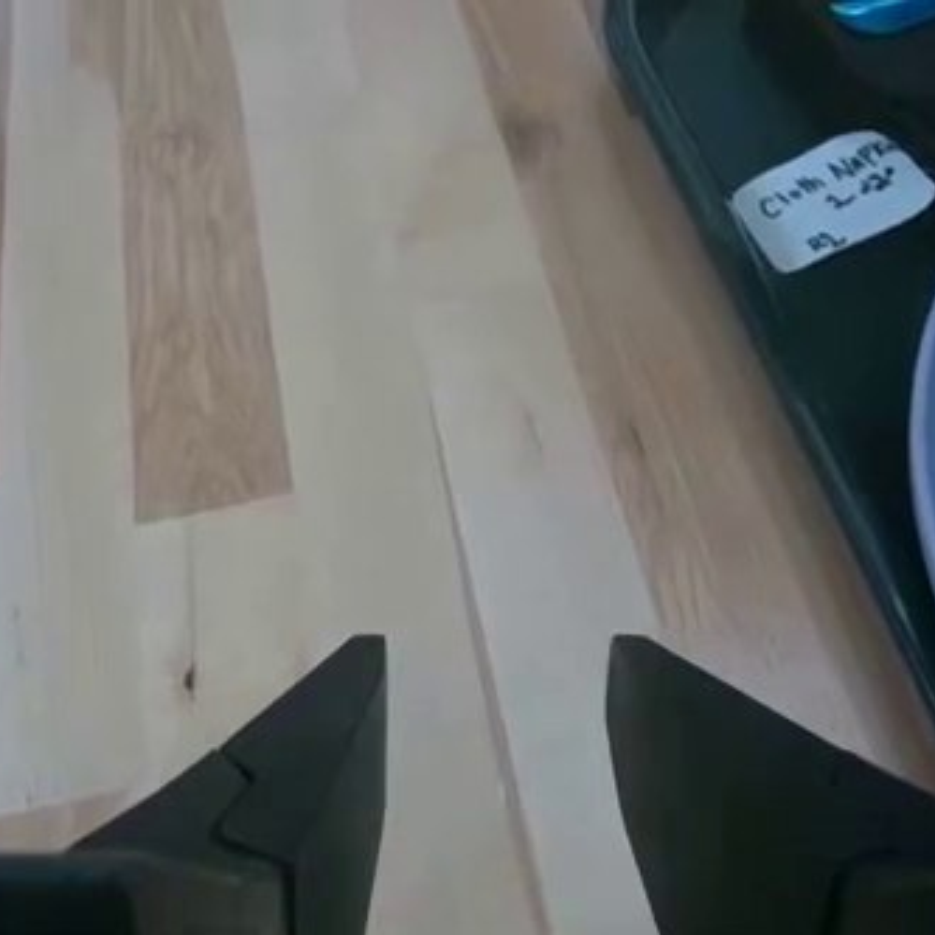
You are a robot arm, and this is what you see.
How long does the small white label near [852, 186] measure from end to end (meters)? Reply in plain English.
The true length of the small white label near [852, 186], not its pixel size, is 0.054 m.
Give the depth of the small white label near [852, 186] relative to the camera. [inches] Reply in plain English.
Measured from the camera, the small white label near [852, 186] is 10.5 in away.
